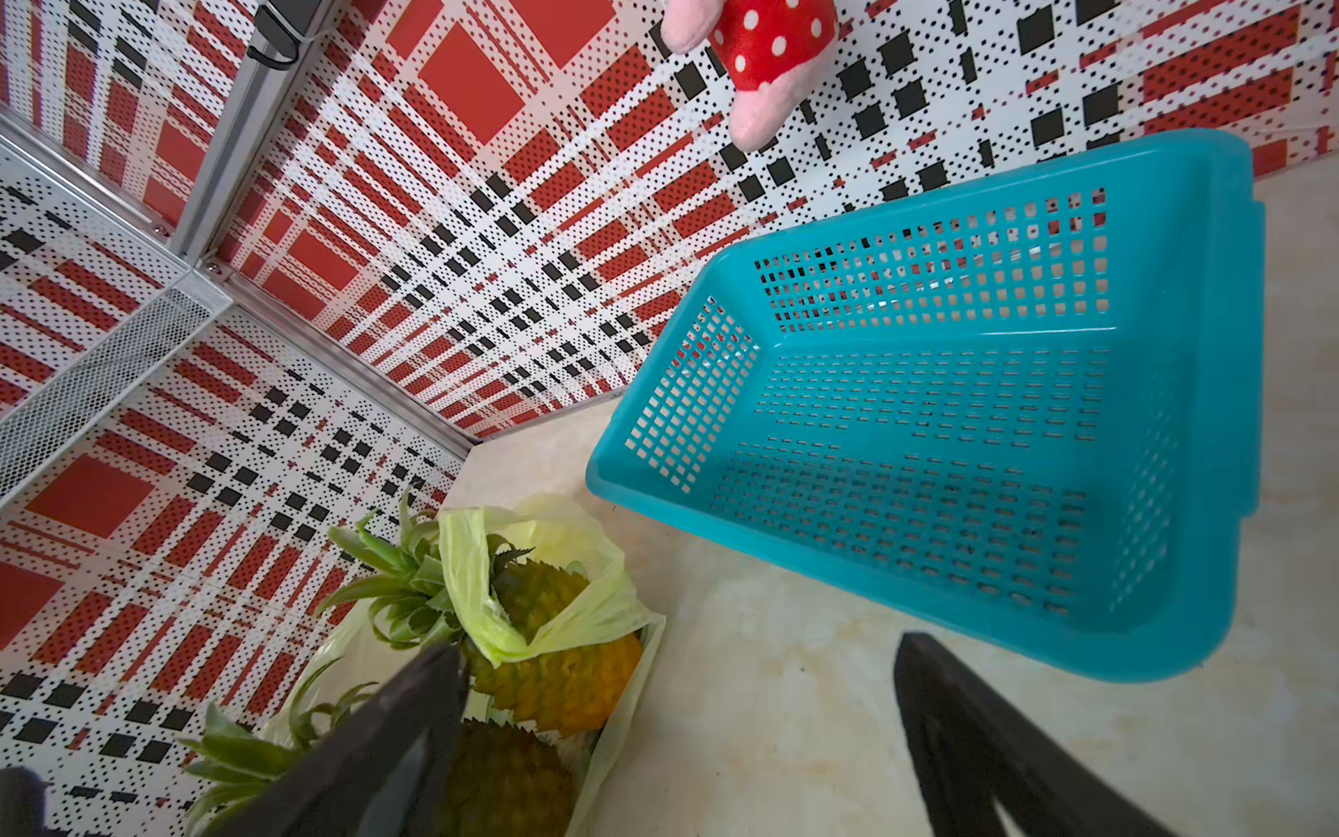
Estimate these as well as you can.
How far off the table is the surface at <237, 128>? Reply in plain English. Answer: It's 0.450 m up.
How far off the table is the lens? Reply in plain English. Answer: The camera is at 0.312 m.
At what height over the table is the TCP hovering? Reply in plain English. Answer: The tips are 0.228 m up.
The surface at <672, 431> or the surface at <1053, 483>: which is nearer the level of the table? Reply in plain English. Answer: The surface at <1053, 483> is lower.
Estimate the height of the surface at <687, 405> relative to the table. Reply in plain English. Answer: It's 0.056 m up.
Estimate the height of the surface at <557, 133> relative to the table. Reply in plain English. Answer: It's 0.269 m up.
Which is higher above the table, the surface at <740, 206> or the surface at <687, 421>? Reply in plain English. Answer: The surface at <740, 206> is higher.
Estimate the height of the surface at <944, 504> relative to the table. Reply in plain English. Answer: Its height is 0.000 m.
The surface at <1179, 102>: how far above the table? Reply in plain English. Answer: It's 0.044 m up.
